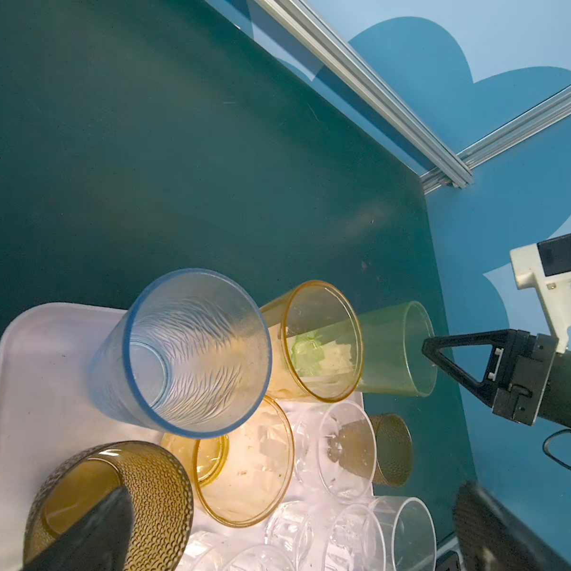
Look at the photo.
<question>What is the current distance between the fingertips and the tray near (47, 423)? Answer in a sentence.</question>
<answer>I'd put it at 21.5 cm.</answer>
